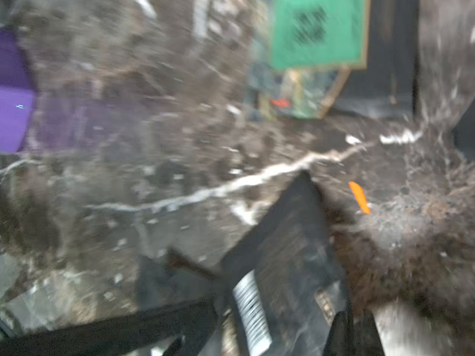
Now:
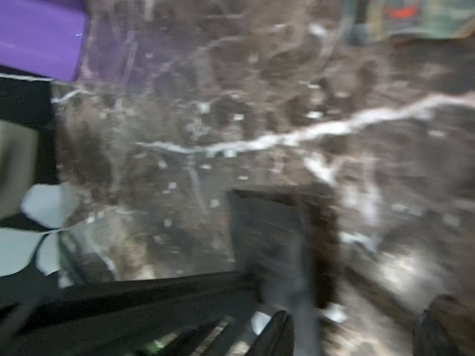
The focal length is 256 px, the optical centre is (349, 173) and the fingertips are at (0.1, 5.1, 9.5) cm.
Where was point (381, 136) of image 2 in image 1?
[282, 184]
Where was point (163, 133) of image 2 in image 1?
[111, 194]
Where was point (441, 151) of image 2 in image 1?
[320, 192]
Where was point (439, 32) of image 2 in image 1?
[305, 115]
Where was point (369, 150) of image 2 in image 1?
[275, 195]
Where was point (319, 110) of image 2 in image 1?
[238, 167]
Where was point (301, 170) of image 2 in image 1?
[230, 216]
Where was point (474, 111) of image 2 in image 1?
[335, 163]
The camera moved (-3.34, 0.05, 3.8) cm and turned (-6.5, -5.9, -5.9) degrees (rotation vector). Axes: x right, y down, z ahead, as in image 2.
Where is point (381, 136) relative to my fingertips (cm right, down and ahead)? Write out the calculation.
Same point in image 1: (282, 184)
Lens distortion: small
Corrected for the turn = (282, 184) rotated by (6.5, 5.9, 5.9) degrees = (310, 150)
Disparity in x = 310 - 381 = -71 px
Pixels from centre = 310 - 349 = -39 px
Depth = (focal length × move right - pixels from centre × move ahead) / disparity = (256 × (-3.34) - (-39) × 3.8) / (-71) = (-855.04 - (-148.2)) / (-71) = -706.84 / (-71) = 10.0 cm
Right of the camera ≈ 1.3 cm
Down from the camera ≈ -1.3 cm
From the fingertips = (right, down, depth) - fingertips = (1.3, -1.3, 10.0) - (0.1, 5.1, 9.5) = (1.2, -6.4, 0.5) cm
Between the fingers? no
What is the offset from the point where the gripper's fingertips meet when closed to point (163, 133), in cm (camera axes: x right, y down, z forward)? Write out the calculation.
Same point in image 1: (111, 194)
Lens distortion: small, but non-square pixels can throw off triangulation
Depth ≈ 19.2 cm
Right of the camera ≈ -14.0 cm
Down from the camera ≈ -2.8 cm
From the fingertips = (right, down, depth) - fingertips = (-14.0, -2.8, 19.2) - (0.1, 5.1, 9.5) = (-14.1, -7.9, 9.7) cm
Between the fingers? no
